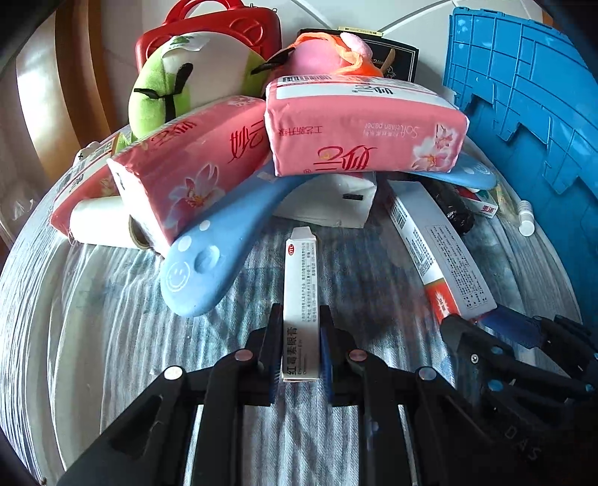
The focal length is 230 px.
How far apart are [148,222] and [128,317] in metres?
0.074

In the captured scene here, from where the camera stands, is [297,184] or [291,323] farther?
[297,184]

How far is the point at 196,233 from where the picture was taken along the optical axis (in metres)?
0.123

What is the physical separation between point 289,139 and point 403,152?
0.206 ft

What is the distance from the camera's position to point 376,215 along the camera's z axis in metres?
0.190

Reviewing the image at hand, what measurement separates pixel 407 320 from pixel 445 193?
0.416 ft

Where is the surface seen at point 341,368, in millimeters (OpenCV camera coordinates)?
(15, 41, 74)

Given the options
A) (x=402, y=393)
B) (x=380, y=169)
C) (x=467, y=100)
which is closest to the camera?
(x=402, y=393)

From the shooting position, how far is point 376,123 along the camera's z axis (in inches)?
3.81

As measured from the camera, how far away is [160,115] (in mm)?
119

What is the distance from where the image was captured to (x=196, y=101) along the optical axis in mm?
128

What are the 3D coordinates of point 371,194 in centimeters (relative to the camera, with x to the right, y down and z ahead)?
(5.1, -4.1, 15.1)

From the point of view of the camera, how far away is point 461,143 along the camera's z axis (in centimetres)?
10.2

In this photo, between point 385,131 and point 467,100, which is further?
point 467,100

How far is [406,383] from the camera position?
6.5cm

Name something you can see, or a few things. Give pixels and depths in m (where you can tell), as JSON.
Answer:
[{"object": "green plush", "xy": [164, 93], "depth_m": 0.112}, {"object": "white tissue pack", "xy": [332, 201], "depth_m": 0.161}, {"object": "striped cloth", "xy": [112, 336], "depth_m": 0.116}, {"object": "slim white ointment box", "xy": [300, 298], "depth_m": 0.106}, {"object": "red case", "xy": [224, 25]}, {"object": "pink plush", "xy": [325, 55], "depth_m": 0.132}]

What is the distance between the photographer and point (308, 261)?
0.116m

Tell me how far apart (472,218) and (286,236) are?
0.164 metres
